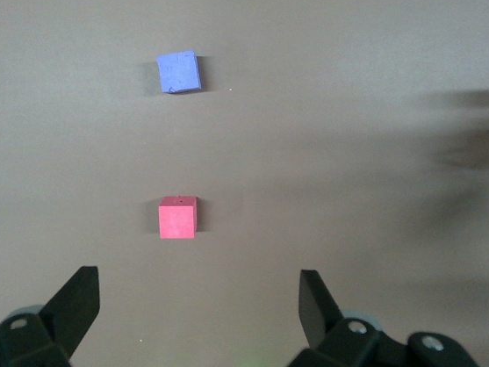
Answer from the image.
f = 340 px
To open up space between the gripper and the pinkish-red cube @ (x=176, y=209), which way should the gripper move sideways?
right
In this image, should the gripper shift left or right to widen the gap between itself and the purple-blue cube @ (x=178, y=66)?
right
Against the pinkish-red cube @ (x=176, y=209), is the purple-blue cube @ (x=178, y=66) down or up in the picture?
up
